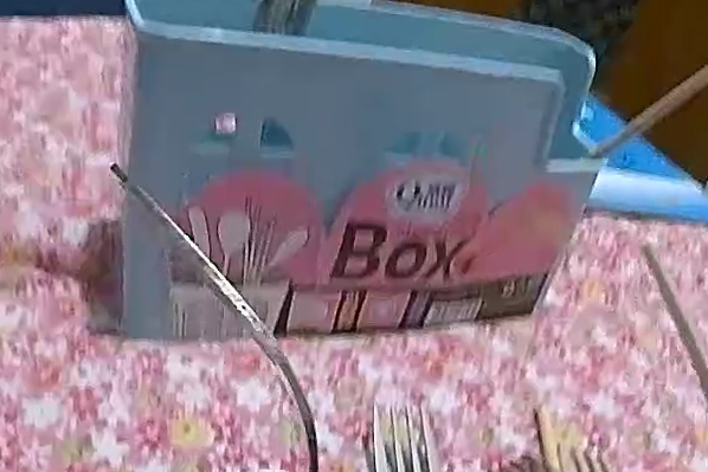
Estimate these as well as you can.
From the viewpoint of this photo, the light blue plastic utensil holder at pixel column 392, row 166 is 0.237 meters away.
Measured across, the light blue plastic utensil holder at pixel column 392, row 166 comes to 0.130 meters.
